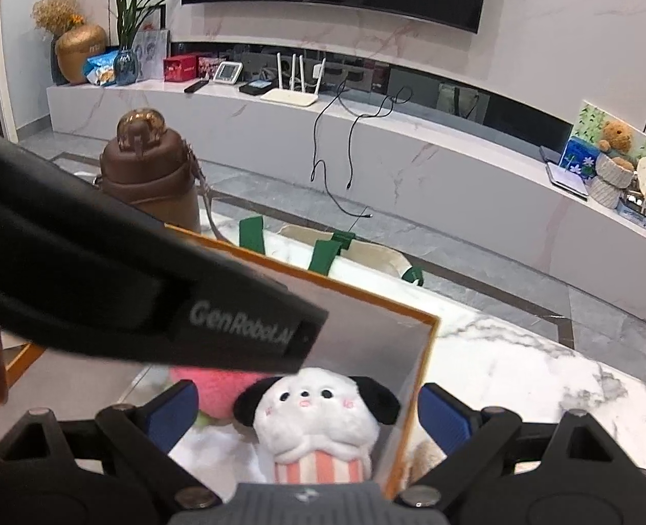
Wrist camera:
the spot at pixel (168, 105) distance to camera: 147.9 cm
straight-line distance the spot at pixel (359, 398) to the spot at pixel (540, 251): 120.2 cm
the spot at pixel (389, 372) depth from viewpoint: 27.4 cm
